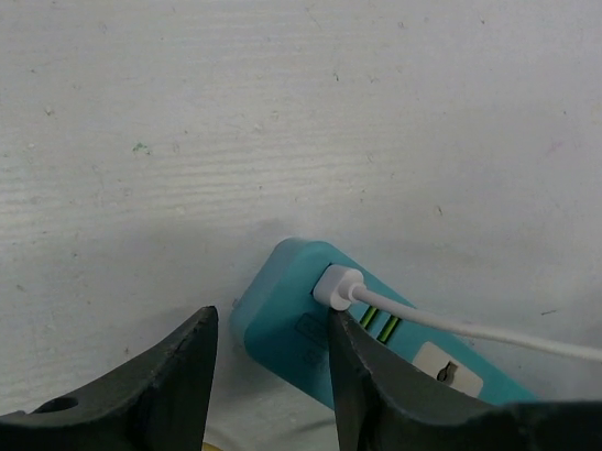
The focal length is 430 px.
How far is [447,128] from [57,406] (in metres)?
0.18

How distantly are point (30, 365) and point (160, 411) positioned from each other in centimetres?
10.1

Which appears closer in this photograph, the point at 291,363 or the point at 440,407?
the point at 440,407

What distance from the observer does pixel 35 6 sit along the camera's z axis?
153 mm

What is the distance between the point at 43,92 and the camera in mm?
153

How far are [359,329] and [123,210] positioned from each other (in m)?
0.10

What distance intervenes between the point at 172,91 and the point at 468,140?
134mm

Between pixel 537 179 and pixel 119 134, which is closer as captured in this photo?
pixel 119 134

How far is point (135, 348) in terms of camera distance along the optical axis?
160 millimetres

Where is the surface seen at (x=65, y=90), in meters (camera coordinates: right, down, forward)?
(-0.085, -0.049, 0.155)

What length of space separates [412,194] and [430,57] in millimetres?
63

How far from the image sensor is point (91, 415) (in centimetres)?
6.4

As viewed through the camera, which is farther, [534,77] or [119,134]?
[534,77]

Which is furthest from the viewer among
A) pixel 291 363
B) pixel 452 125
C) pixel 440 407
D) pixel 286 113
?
pixel 452 125

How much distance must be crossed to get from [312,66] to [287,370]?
4.81 inches

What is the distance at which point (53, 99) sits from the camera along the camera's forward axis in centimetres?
15.4

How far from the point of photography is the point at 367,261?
0.616ft

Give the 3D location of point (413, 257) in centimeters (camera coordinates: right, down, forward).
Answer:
(5.1, 1.5, 19.4)

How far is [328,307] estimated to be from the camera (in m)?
0.15

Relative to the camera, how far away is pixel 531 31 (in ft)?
0.70

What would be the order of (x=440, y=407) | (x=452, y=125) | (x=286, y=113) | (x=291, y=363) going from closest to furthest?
(x=440, y=407)
(x=291, y=363)
(x=286, y=113)
(x=452, y=125)

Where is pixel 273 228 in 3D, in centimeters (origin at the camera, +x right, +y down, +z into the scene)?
(-1.1, 0.1, 17.6)

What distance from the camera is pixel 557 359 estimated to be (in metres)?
0.22
